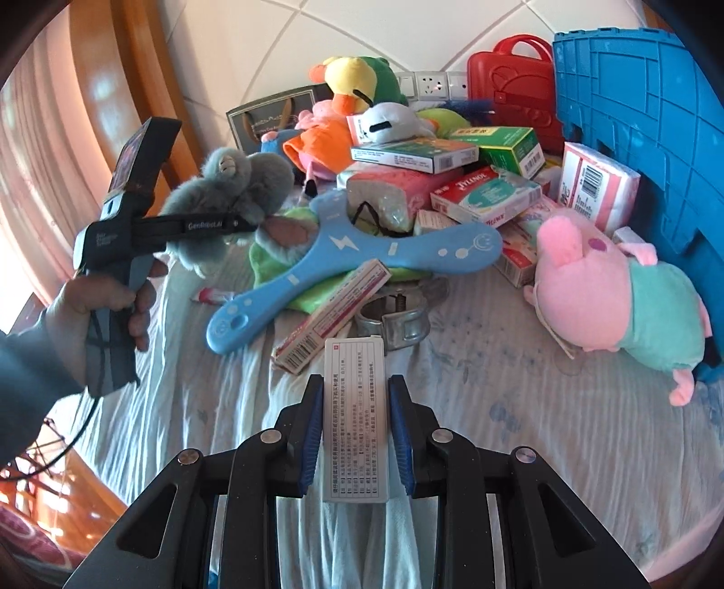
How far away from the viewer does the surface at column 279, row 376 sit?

20.5 centimeters.

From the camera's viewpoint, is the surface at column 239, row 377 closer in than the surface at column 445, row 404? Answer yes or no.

No.

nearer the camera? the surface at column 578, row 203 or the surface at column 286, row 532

The surface at column 286, row 532.

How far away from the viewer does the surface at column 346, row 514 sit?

13.4 centimeters.

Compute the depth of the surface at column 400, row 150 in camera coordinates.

26.7 centimeters.

